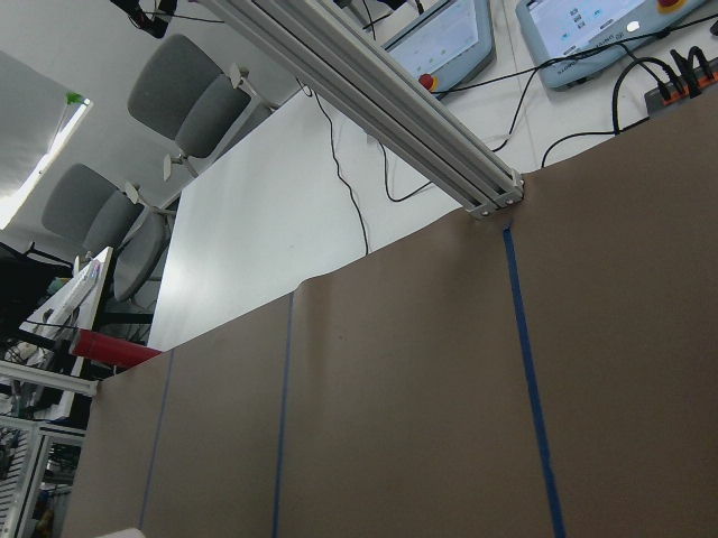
Looking through the camera, pixel 435,87 is about 36.1 in away.
Looking through the camera, pixel 355,305 is about 29.2 in away.
In this image, pixel 521,144 is behind pixel 695,110 by roughly 10.9 in.
The distance between the camera and pixel 277,33 comes out to 15.6 in.
The distance between the camera and pixel 670,370 comes out to 16.9 in.
